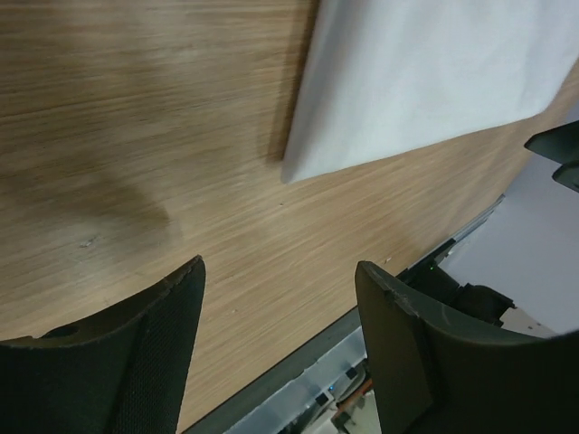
**Question:** Is the point at (20, 324) further back in the scene than the point at (90, 369)?
**Answer:** yes

**Question:** Is the point at (330, 100) further back in the scene than the point at (508, 211)?
**Answer:** no

**Question:** Is the point at (287, 100) further back in the scene than the point at (491, 228)?
**Answer:** no

**Question:** Can you tell how far the point at (249, 99) is from the camera, in cm? Tell me briefly.
**Answer:** Along the camera's viewing axis, the point at (249, 99) is 12.9 cm out.

**Question:** Find the distance between the point at (491, 228) and the point at (249, 99). Give it in cm. Tell me briefly.
**Answer:** The Euclidean distance from the point at (491, 228) to the point at (249, 99) measures 84.6 cm.

